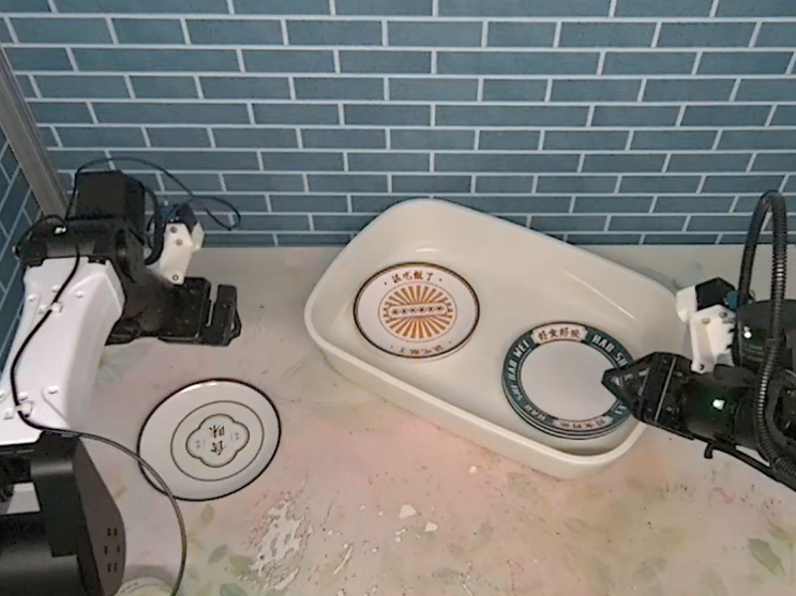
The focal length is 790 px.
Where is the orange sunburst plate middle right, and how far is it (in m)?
(409, 310), 1.137 m
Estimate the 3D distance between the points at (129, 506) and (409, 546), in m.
0.349
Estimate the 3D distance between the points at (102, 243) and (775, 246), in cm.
51.7
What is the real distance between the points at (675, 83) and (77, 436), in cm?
86.8
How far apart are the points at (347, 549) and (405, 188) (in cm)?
53.6
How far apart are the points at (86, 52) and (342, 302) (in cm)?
46.3
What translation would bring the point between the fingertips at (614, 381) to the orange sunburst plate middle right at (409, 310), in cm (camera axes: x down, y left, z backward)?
-7.5, 21.4, -34.1
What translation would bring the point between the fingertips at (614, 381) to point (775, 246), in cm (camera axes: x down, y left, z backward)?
-11.5, -6.4, 22.3
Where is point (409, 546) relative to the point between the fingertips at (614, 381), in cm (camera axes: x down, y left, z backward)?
20.4, 20.9, -13.2
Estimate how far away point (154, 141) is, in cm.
111.5
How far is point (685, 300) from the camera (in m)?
0.744
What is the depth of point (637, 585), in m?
0.897
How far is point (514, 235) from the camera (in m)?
1.141
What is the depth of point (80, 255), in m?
0.621
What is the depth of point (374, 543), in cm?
92.8
